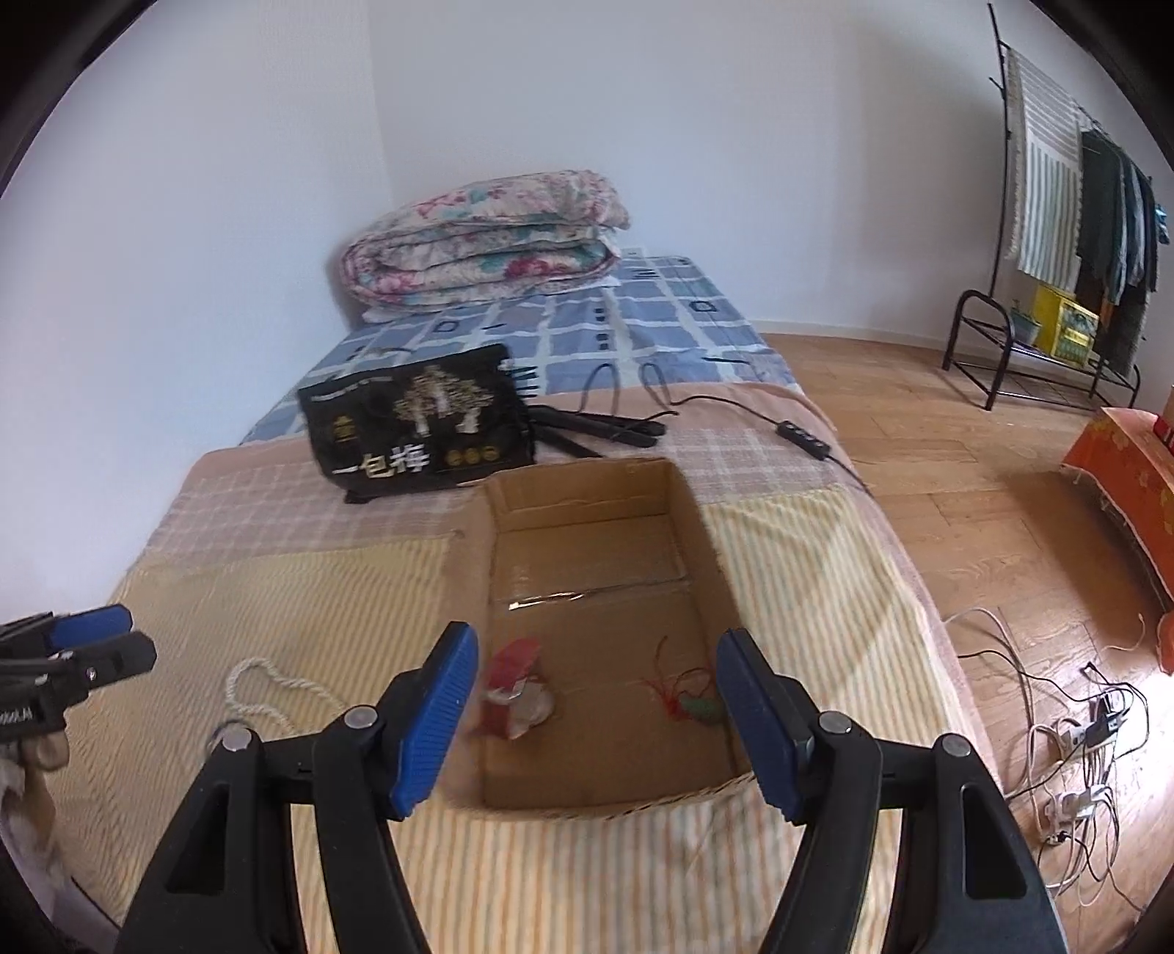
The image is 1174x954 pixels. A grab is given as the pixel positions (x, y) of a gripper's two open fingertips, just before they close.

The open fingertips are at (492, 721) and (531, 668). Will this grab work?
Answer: No

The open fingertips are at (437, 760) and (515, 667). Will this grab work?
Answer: No

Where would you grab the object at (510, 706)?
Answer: [[456, 713], [575, 682]]

